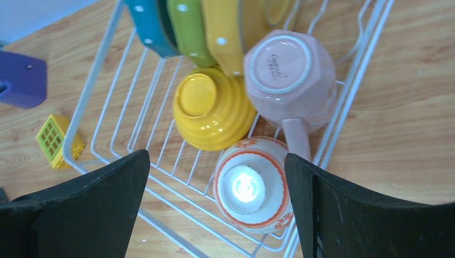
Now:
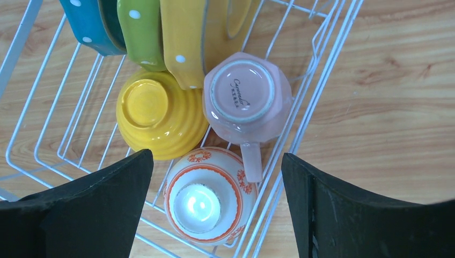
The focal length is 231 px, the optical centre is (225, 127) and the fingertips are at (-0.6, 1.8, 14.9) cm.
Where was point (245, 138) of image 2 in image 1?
[284, 112]
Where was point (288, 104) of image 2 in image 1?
[330, 75]
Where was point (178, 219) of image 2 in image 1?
[225, 199]
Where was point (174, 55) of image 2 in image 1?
[216, 37]
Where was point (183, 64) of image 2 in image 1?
[225, 47]
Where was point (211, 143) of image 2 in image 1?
[259, 134]
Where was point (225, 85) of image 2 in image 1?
[263, 60]
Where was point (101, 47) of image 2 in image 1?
[160, 48]
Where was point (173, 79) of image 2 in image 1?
[220, 73]
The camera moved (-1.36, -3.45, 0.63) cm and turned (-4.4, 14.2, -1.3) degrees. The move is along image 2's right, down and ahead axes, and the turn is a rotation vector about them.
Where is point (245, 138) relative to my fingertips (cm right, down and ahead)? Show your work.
In image 1: (284, 112)
Lens distortion: small
Without the rotation = (284, 112) rotated by (4.4, -14.2, 1.3) degrees = (226, 95)
Disparity in y = 95 − 138 = -43 px
Pixels from centre = 95 − 127 = -32 px
Depth = (focal length × move down − pixels from centre × move ahead) ÷ disparity = (231 × (-3.45) − (-32) × 0.63) ÷ (-43) = (-796.95 − (-20.16)) ÷ (-43) = -776.79 ÷ (-43) = 18.1 cm
Right of the camera = (x − centre x) × depth ÷ focal length = (245 − 225) × 18.1 ÷ 231 = 1.6 cm
Down from the camera = (y − centre y) × depth ÷ focal length = (138 − 127) × 18.1 ÷ 231 = 0.9 cm
From the fingertips = (right, down, depth) − fingertips = (1.6, 0.9, 18.1) − (-0.6, 1.8, 14.9) = (2.2, -0.9, 3.2) cm
Between the fingers? no
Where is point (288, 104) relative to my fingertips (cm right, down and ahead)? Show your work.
In image 1: (330, 75)
Lens distortion: small
Without the rotation = (330, 75) rotated by (4.4, -14.2, 1.3) degrees = (269, 62)
Disparity in y = 62 − 104 = -42 px
Pixels from centre = 62 − 127 = -65 px
Depth = (focal length × move down − pixels from centre × move ahead) ÷ disparity = (231 × (-3.45) − (-65) × 0.63) ÷ (-42) = (-796.95 − (-40.95)) ÷ (-42) = -756 ÷ (-42) = 18.0 cm
Right of the camera = (x − centre x) × depth ÷ focal length = (288 − 225) × 18.0 ÷ 231 = 4.9 cm
Down from the camera = (y − centre y) × depth ÷ focal length = (104 − 127) × 18.0 ÷ 231 = -1.8 cm
From the fingertips = (right, down, depth) − fingertips = (4.9, -1.8, 18.0) − (-0.6, 1.8, 14.9) = (5.5, -3.6, 3.1) cm
Between the fingers? no
